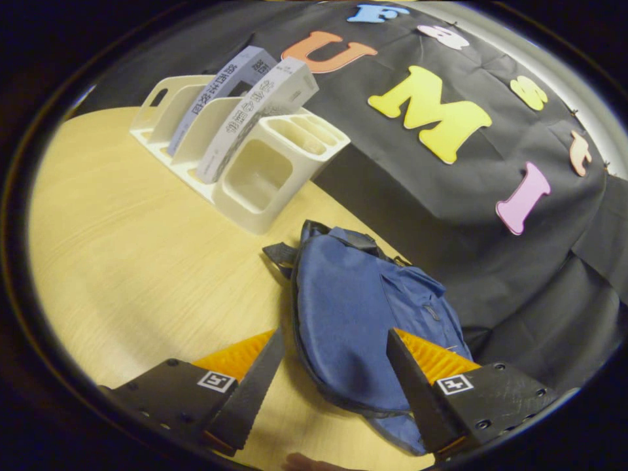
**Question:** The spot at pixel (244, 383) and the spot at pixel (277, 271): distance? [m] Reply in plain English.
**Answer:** The 3D distance between the spot at pixel (244, 383) and the spot at pixel (277, 271) comes to 0.221 meters.

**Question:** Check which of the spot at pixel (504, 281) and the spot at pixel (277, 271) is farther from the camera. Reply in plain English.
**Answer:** Comparing how far the spot at pixel (504, 281) and the spot at pixel (277, 271) are from the camera, the farther is the spot at pixel (504, 281).

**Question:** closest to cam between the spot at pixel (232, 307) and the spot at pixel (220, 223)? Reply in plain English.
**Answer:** Looking at the spot at pixel (232, 307) and the spot at pixel (220, 223), what sits nearer the lens is the spot at pixel (232, 307).

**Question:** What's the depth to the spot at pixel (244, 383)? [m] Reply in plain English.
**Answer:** The spot at pixel (244, 383) appears at a camera distance of 0.067 meters.

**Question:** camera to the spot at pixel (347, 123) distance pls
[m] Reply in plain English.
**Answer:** Along the camera's viewing axis, the spot at pixel (347, 123) is 0.626 meters out.

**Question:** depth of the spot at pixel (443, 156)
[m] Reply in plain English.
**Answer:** From where the picture was taken, the spot at pixel (443, 156) is about 0.572 meters away.

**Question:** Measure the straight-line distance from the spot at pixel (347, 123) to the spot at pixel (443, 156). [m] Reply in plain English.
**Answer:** In the real scene, the spot at pixel (347, 123) and the spot at pixel (443, 156) are separated by 0.335 meters, point to point.

